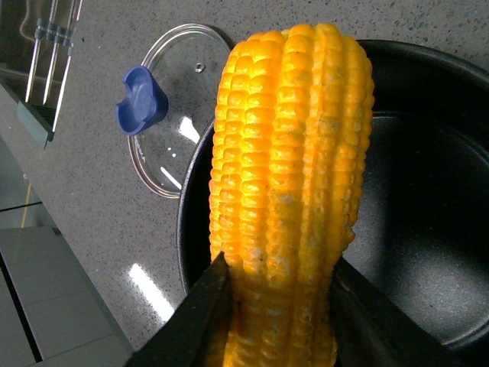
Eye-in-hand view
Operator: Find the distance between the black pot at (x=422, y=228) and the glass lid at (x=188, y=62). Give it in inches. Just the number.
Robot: 9.8
